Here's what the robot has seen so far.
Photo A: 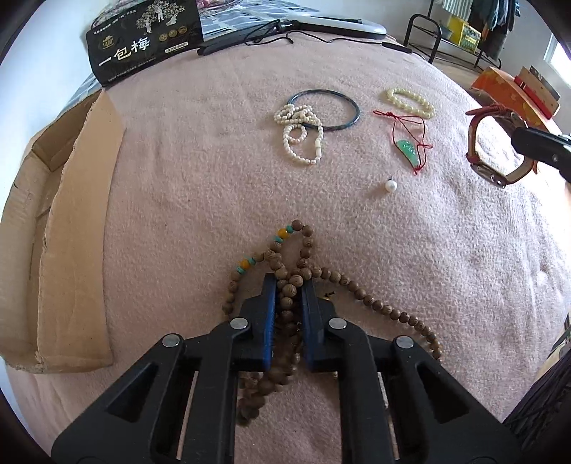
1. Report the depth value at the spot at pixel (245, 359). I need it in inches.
2.5
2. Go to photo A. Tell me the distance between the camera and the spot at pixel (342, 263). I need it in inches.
4.9
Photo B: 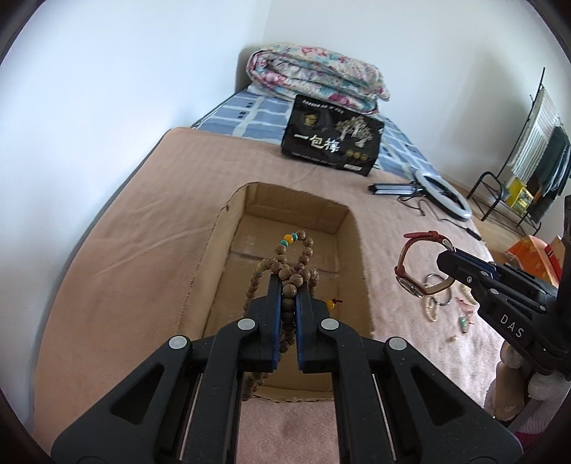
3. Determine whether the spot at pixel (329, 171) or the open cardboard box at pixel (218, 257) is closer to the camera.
open cardboard box at pixel (218, 257)
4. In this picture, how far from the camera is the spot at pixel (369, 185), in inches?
20.2
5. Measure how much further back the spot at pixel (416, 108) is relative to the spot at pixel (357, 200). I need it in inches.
34.5
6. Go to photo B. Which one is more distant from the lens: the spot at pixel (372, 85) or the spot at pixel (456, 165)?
spot at pixel (456, 165)
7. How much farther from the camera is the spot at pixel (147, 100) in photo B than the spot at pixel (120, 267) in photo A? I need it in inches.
8.6
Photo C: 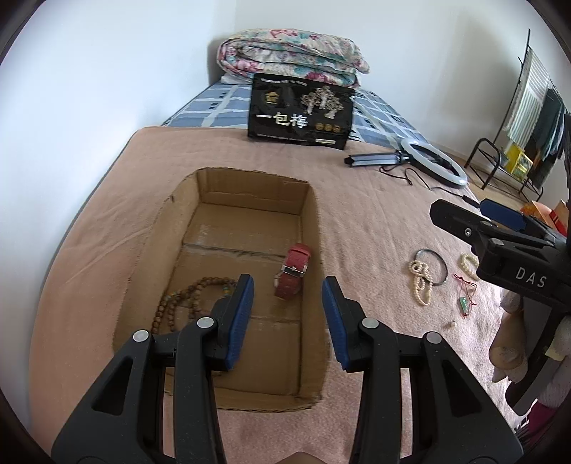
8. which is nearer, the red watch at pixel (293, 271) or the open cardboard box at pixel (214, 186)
red watch
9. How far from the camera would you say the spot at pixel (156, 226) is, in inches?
8.2
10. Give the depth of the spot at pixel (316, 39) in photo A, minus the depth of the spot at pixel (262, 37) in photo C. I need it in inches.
-16.4
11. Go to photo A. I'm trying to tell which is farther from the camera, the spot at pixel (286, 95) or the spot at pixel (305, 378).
spot at pixel (286, 95)
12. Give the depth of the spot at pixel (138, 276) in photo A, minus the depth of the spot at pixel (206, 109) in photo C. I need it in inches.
-20.6
